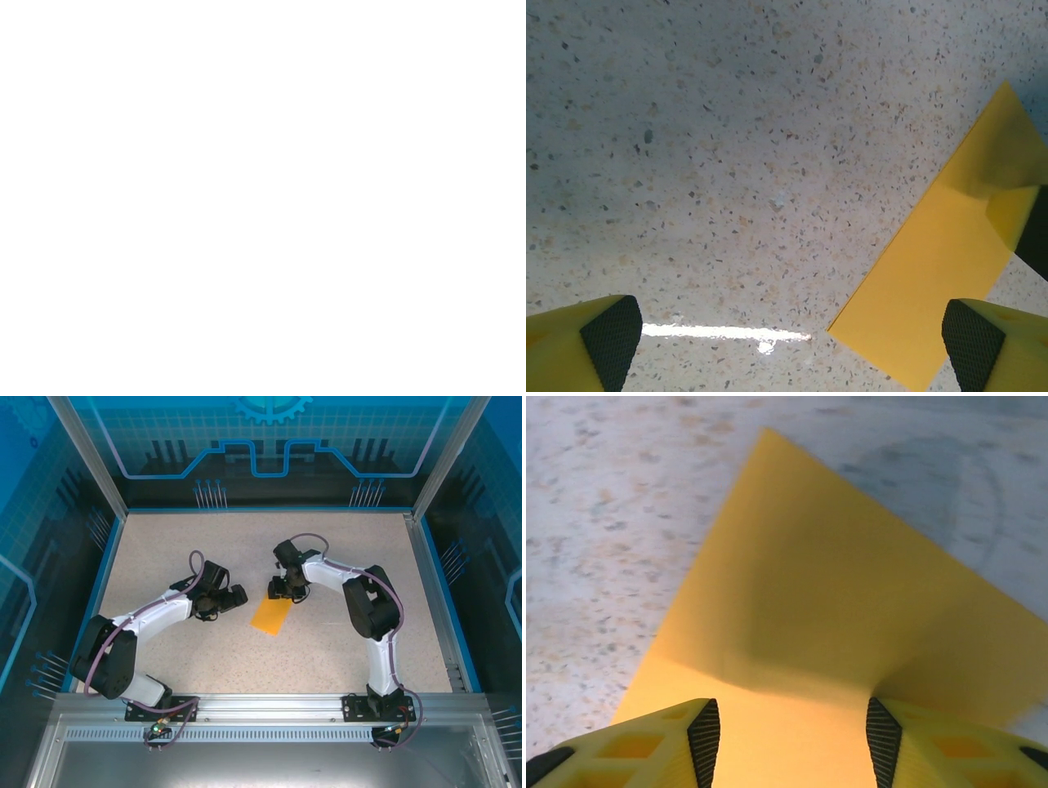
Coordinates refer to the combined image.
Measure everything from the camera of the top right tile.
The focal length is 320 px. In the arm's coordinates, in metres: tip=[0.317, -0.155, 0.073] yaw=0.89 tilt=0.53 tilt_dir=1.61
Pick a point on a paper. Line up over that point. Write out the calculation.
Paper: at (935, 270)
Where the gripper would land: (738, 251)
Gap right in the image ≈ 0.124 m
Gap up in the image ≈ -0.028 m
Image right, in the arm's axes = (cos(yaw), sin(yaw)) = (cos(0.89), sin(0.89)) = (0.629, 0.777)
Image up, in the arm's axes = (-sin(yaw), cos(yaw)) = (-0.777, 0.629)
Move = gap right × image right + gap up × image up = 0.124 × (0.629, 0.777) + (-0.028) × (-0.777, 0.629) = (0.100, 0.079) m
Goal = tip + move = (0.317, -0.155) + (0.100, 0.079) = (0.417, -0.076) m
Distance to move = √(0.100² + 0.079²) = 0.127 m
Already lined up (within 0.02 m)? 0.127 ≥ 0.02, so no
